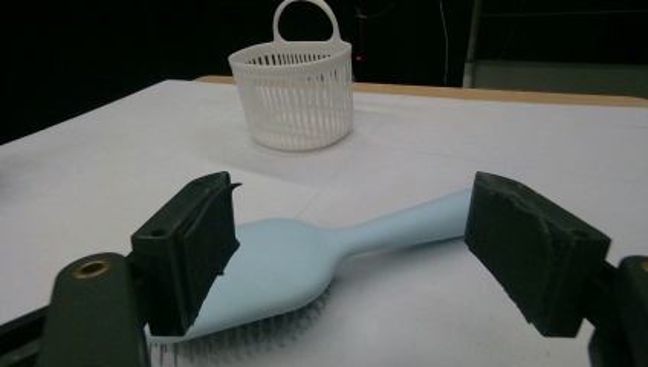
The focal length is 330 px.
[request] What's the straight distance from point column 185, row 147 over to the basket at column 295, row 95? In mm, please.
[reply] roughly 171 mm
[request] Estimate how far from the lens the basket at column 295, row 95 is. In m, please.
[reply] roughly 0.315 m
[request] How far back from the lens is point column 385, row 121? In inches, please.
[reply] roughly 15.5 in
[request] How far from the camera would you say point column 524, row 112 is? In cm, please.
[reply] roughly 37.3 cm
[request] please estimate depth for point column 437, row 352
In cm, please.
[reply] roughly 16.3 cm
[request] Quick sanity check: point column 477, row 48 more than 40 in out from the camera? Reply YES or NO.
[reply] YES
